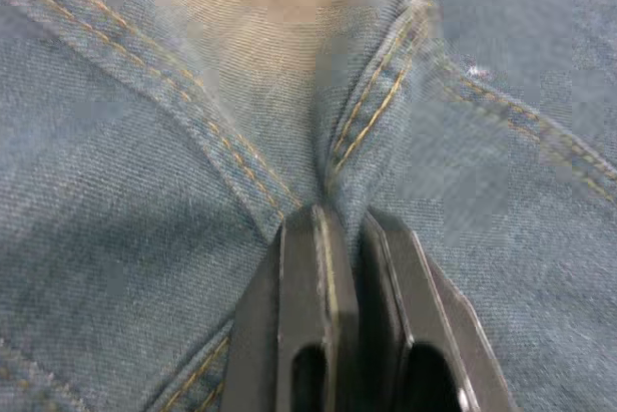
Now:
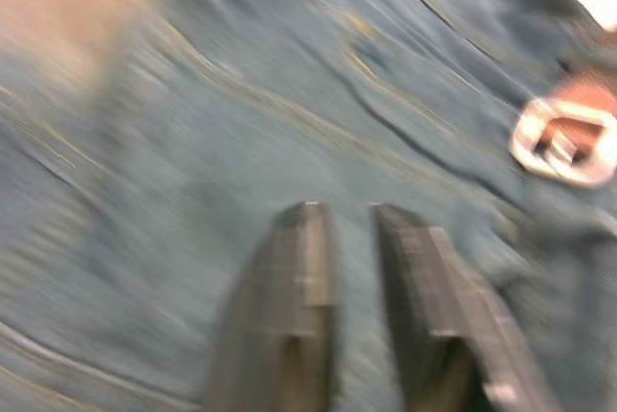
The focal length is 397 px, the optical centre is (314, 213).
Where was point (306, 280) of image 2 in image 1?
moved
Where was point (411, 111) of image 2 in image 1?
out of view
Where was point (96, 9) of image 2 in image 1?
out of view
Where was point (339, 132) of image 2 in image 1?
out of view
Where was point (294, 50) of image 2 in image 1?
out of view
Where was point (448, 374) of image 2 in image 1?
on the gripper
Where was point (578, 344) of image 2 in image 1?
out of view
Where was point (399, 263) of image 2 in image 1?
on the gripper
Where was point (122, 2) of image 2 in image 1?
out of view
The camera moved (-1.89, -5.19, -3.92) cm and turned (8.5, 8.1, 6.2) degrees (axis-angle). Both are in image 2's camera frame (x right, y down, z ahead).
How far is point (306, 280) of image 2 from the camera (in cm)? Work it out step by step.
Match in image 1: it moved, so can't triangulate
Depth by eye ≈ 6.5 cm
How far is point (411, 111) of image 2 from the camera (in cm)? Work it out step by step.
Match in image 1: out of view, so can't triangulate
Depth by eye ≈ 20.8 cm
